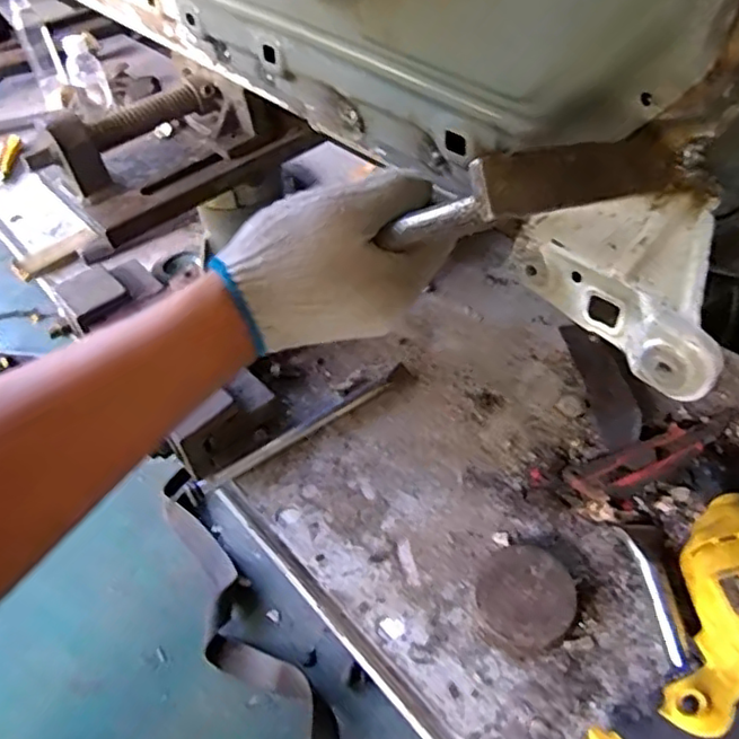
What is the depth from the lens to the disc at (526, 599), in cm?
57.2
